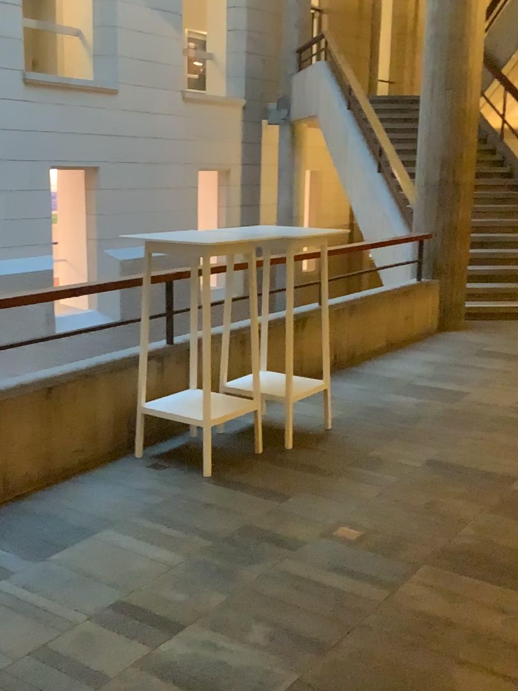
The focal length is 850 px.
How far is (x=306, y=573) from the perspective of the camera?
3.29 meters

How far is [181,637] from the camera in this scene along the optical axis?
280 cm

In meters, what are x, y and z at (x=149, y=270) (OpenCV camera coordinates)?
(-0.57, -0.39, 4.41)

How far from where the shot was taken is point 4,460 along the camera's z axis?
3.90 meters

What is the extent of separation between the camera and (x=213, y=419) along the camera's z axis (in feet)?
14.8

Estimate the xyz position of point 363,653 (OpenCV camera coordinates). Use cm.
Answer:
(33, 97, 275)

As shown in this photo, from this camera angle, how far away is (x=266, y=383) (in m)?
4.89

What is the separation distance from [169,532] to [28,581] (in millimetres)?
676

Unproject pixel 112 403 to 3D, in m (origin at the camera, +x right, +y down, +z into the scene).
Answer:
(-0.78, 0.31, 4.52)

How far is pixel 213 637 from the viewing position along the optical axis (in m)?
2.81

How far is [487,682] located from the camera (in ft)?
8.59

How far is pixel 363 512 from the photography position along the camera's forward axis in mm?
3871

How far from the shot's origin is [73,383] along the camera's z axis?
428cm
